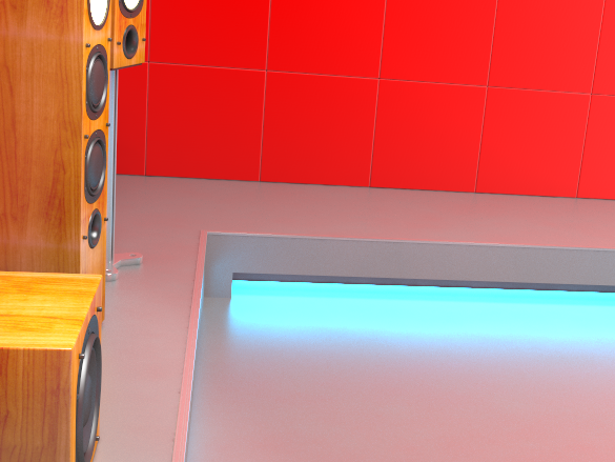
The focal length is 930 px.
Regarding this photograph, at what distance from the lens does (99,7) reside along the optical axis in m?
2.28

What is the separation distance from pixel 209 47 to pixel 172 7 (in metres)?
0.22

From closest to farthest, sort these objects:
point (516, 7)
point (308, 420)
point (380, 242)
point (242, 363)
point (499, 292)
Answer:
point (308, 420) → point (242, 363) → point (380, 242) → point (499, 292) → point (516, 7)

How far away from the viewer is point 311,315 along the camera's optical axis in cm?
340

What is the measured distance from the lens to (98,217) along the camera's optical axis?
2.42 m

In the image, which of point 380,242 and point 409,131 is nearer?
point 380,242

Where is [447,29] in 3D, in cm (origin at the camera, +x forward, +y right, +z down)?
(407, 62, -89)

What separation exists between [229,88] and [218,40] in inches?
8.4

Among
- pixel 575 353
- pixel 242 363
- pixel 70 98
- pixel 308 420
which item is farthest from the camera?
pixel 575 353

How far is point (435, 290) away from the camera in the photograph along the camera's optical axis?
12.2 ft

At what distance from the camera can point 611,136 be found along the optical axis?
4.27 m

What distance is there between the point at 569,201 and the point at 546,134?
33cm

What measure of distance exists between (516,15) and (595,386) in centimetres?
184

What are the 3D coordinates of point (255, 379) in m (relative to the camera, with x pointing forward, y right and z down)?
(2.88, -0.15, 0.45)

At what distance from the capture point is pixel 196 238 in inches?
132

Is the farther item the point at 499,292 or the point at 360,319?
the point at 499,292

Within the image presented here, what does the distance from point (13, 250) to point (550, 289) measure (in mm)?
2284

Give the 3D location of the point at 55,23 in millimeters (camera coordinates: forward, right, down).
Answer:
(2165, -573, -473)

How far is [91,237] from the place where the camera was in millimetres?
2424

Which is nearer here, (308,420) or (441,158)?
(308,420)

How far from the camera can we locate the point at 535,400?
2844 millimetres

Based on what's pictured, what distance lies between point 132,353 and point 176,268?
0.65 m

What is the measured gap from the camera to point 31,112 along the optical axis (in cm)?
223
